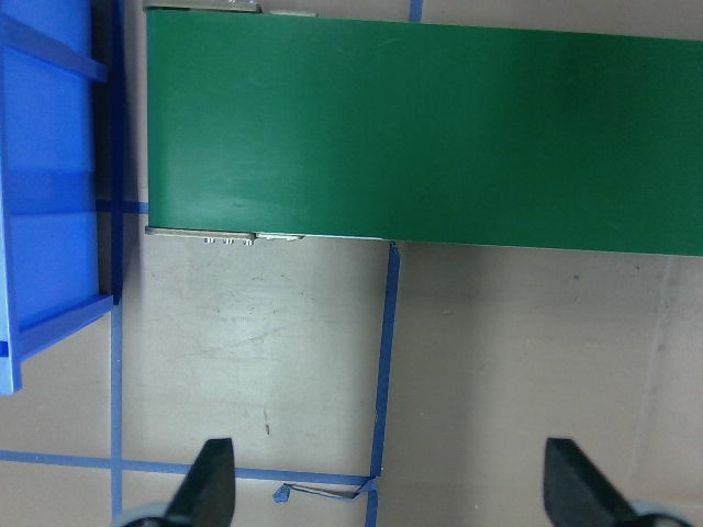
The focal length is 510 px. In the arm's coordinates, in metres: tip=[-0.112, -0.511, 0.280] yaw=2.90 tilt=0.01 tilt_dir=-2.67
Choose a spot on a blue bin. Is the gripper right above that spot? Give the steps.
Blue bin: pixel (49, 296)
Going straight down, the gripper lands at: (368, 296)
Offset right in the image ≈ -0.230 m
Offset up in the image ≈ 0.018 m
Image right, in the arm's axes = (cos(yaw), sin(yaw)) = (cos(2.90), sin(2.90)) = (-0.971, 0.239)
Image up, in the arm's axes = (-sin(yaw), cos(yaw)) = (-0.239, -0.971)
Move = offset right * image right + offset up * image up = -0.230 * (-0.971, 0.239) + 0.018 * (-0.239, -0.971) = (0.219, -0.072) m
New position = tip + move = (-0.112, -0.511) + (0.219, -0.072) = (0.107, -0.583) m
Length of the move = sqrt(0.219^2 + (-0.072)^2) = 0.231 m
Lined up (within 0.02 m)? 0.231 >= 0.02, so no
